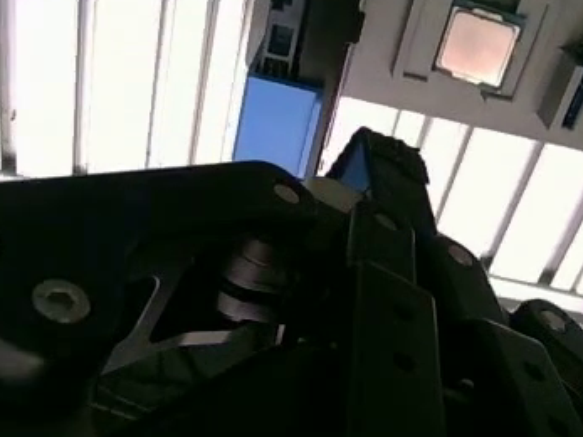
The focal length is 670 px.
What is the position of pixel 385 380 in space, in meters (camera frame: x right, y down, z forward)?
(0.011, 0.019, 0.078)

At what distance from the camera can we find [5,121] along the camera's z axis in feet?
1.227

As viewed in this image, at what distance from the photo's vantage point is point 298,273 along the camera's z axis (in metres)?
0.113

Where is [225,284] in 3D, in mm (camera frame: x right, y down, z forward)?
(-10, 11, 110)

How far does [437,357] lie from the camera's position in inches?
3.41

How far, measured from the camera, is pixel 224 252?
0.108 meters

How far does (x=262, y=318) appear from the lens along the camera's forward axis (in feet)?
0.367

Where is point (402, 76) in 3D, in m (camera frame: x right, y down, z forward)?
(0.053, -0.068, 0.316)

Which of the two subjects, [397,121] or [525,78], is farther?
[397,121]

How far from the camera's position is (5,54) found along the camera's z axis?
0.351m

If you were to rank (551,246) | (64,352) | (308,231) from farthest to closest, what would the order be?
1. (551,246)
2. (308,231)
3. (64,352)

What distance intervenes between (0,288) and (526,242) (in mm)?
354

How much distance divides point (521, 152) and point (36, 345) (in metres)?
0.326

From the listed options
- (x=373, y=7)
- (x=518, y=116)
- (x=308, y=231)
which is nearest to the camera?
(x=308, y=231)

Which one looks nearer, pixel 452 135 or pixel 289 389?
pixel 289 389

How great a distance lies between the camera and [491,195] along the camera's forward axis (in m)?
0.369

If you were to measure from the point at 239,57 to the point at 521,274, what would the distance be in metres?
0.209

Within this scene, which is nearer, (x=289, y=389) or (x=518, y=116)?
(x=289, y=389)

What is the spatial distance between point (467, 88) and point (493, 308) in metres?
0.231

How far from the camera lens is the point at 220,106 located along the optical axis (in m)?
0.356

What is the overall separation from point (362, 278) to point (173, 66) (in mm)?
275

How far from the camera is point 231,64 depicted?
0.342 m

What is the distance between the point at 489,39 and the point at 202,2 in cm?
13.9
